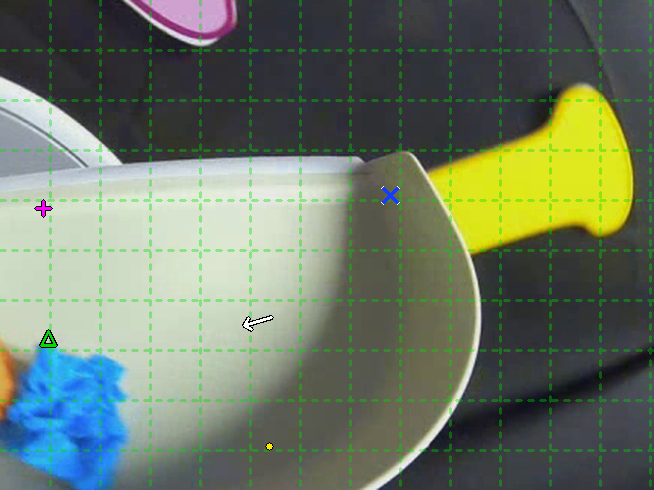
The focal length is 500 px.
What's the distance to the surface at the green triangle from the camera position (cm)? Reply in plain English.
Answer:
Depth: 14.1 cm.
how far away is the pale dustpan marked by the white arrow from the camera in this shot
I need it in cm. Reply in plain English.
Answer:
Around 16.2 cm.
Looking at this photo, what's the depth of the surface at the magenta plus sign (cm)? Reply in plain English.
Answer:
I'd say 15.9 cm.
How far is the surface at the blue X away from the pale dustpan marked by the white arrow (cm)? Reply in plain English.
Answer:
Just about 8.5 cm.
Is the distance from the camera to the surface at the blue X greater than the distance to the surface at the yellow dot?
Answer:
yes
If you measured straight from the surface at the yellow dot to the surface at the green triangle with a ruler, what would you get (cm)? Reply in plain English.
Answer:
Roughly 8.6 cm in a straight line.
